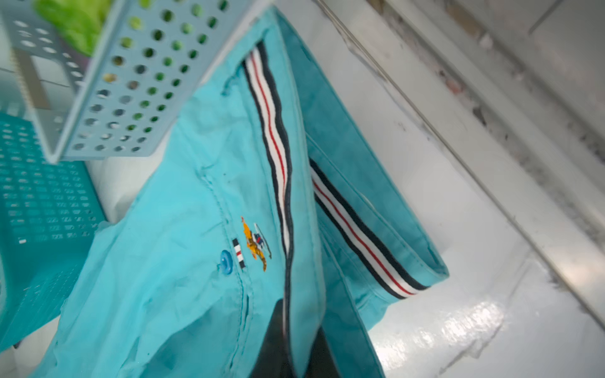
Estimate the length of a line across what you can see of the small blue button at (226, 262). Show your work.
Actual size: about 1.8 cm
Edge pixels: (226, 250), (226, 275)
Size in pixels = 275 - 250 = 25 px
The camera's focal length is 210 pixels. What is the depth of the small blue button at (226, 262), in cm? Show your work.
Distance from the camera = focal length * actual size / size in pixels = 210 * 1.8 / 25 = 15.1 cm
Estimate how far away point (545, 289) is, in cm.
11.4
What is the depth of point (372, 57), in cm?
14.8
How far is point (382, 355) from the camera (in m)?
0.152
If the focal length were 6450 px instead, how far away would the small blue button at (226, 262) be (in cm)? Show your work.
Distance from the camera = focal length * actual size / size in pixels = 6450 * 1.8 / 25 = 464.4 cm
